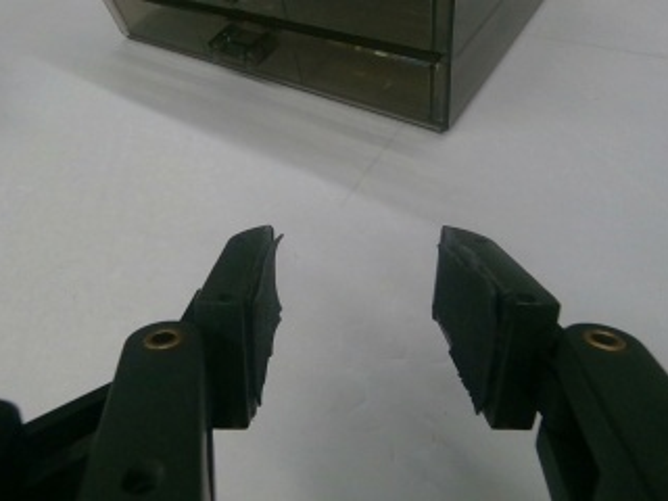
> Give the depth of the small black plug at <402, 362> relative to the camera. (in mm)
The camera can't see the small black plug from here.
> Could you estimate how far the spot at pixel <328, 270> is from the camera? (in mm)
It's 172 mm away.
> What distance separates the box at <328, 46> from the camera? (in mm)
Approximately 201 mm.
